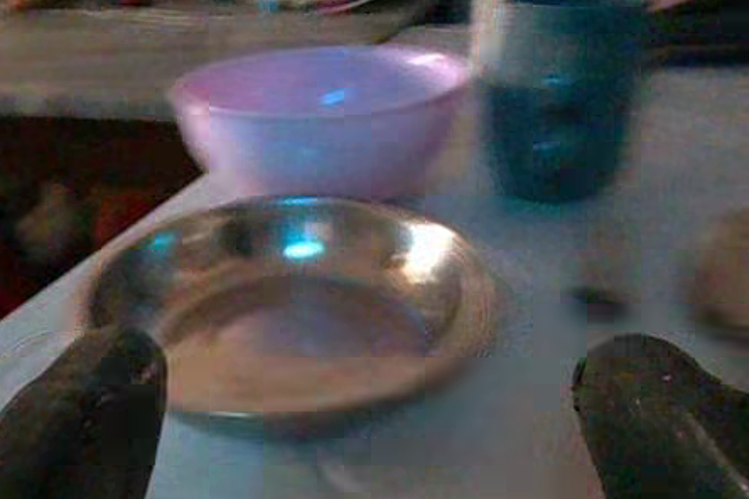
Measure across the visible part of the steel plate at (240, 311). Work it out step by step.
Real size ≈ 13.5 cm
Edge pixels: (86, 311), (496, 311)
Apparent size = 496 − 86 = 410 px
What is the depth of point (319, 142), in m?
0.29
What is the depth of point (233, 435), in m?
0.20
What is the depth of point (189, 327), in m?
0.25
